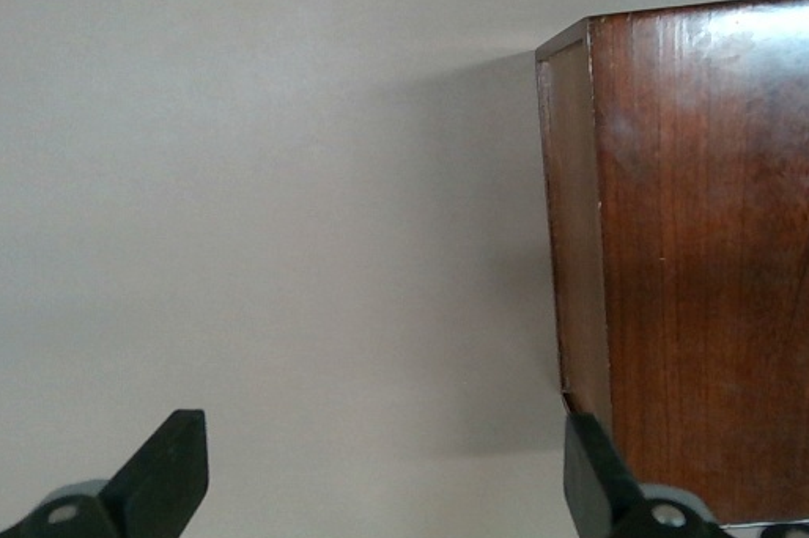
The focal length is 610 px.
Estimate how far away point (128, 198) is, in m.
0.605
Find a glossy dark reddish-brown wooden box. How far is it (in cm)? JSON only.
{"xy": [735, 143], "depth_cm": 36.8}
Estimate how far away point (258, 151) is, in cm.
59.3
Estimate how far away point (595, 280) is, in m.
0.406
